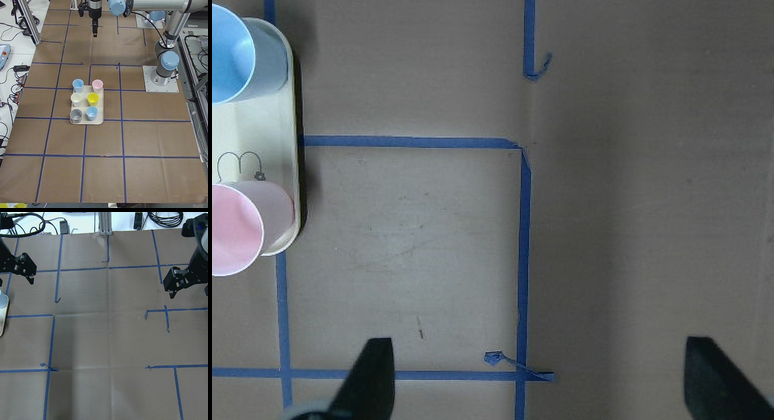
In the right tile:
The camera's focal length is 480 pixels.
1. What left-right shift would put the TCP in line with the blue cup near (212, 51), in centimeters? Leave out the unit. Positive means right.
-27.4
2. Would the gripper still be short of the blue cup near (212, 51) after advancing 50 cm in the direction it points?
no
